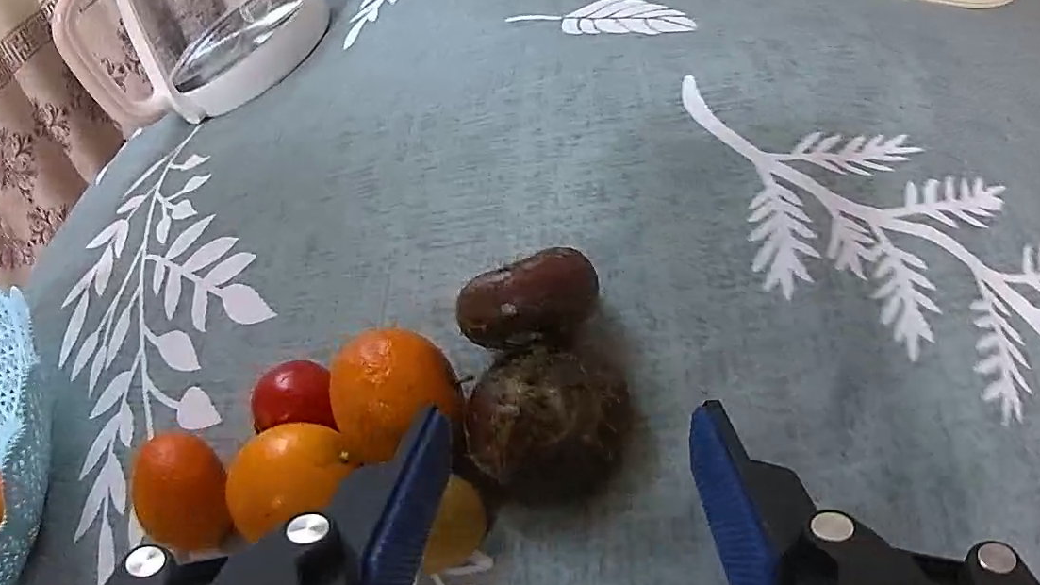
A gripper sweeps horizontally across the image from the right edge to the left edge. Which does it pass first, the dark round fruit at (x=546, y=417) or the orange fruit at (x=384, y=375)? Format: JSON
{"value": "the dark round fruit"}
The dark round fruit at (x=546, y=417) is not as close as the orange fruit at (x=384, y=375) to which side edge of the photo, left or right? Format: JSON
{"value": "left"}
